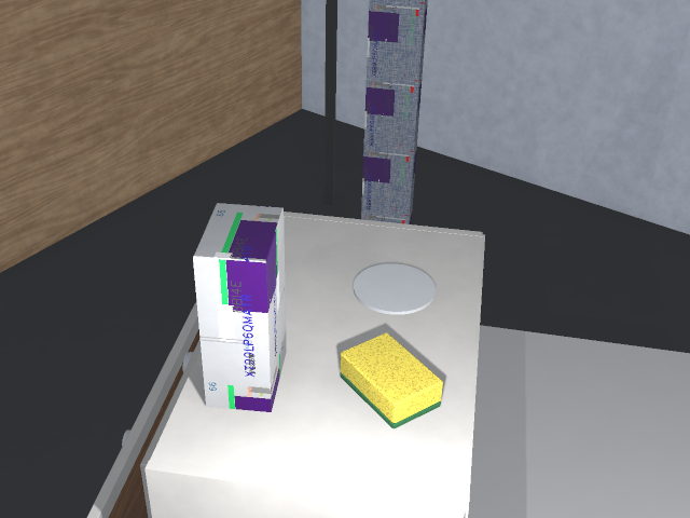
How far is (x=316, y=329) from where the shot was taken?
93.3cm

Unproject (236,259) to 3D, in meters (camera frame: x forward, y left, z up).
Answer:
(0.737, 0.089, 0.000)

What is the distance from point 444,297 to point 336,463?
274 mm

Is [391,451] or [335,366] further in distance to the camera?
[335,366]

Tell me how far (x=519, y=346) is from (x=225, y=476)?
112.0 cm

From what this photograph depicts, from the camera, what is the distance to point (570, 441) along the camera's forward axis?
1574 mm

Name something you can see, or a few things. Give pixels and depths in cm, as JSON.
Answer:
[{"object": "box", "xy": [242, 305], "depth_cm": 76.3}, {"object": "coaster", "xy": [394, 288], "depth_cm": 99.0}, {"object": "sponge", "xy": [390, 380], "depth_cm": 82.3}]

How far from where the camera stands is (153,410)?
105.0 cm

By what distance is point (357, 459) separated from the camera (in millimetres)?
784

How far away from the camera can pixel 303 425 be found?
2.679 ft

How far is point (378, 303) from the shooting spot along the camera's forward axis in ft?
3.170

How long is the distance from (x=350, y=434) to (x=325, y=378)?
79mm

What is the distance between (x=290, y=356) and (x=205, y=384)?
109mm

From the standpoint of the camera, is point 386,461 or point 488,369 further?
point 488,369

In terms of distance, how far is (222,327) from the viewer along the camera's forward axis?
2.553ft

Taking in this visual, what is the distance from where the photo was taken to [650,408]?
1.649 m

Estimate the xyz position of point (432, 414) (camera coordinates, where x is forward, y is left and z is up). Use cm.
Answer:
(83.2, -8.2, -14.5)

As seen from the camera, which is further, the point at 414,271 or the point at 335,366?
the point at 414,271
